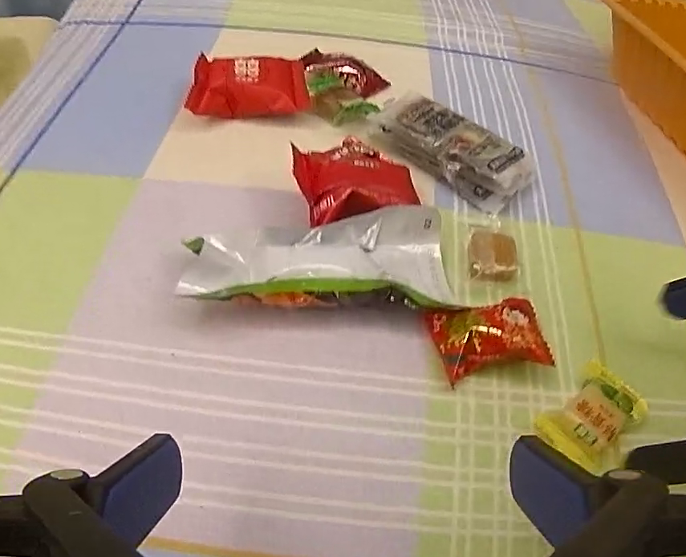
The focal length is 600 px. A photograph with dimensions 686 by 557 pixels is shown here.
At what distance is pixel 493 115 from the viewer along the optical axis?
355 mm

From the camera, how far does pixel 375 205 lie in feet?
0.829

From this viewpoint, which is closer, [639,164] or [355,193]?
[355,193]

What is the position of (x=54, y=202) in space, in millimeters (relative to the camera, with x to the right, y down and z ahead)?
(-144, -39, 273)

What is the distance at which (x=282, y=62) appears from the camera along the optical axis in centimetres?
33.0

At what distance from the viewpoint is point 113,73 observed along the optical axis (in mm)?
352

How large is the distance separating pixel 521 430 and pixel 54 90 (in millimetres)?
332

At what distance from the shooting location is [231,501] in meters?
0.189

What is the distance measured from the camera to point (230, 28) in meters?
0.400

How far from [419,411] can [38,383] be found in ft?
0.480

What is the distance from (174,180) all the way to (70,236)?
0.060 metres

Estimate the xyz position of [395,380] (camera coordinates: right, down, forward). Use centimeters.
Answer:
(2.0, 3.9, 22.5)

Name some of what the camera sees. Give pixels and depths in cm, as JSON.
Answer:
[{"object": "brown cube", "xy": [493, 254], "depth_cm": 25.9}, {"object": "yellow candy", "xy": [590, 416], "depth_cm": 20.6}, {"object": "silver pouch", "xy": [314, 264], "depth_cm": 23.0}, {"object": "red candy", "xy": [486, 338], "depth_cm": 22.1}, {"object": "grey packet", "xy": [451, 147], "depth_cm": 29.0}]

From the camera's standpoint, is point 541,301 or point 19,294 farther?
point 541,301

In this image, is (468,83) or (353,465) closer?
(353,465)

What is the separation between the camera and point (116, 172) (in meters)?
0.290

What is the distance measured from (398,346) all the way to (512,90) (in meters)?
0.229

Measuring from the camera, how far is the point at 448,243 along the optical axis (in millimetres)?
276
